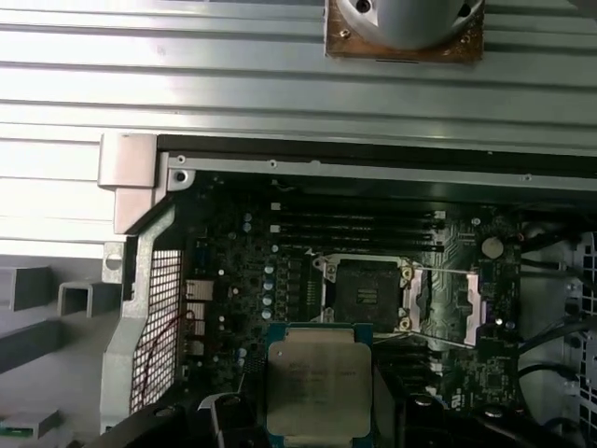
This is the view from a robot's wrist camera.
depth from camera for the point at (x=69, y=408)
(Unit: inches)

Roughly 14.1 inches from the viewpoint.

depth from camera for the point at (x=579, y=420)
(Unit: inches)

Roughly 13.2 inches from the viewpoint.

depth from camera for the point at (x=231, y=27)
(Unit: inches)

Roughly 14.9 inches from the viewpoint.

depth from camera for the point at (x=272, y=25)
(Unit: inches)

Roughly 14.9 inches from the viewpoint.

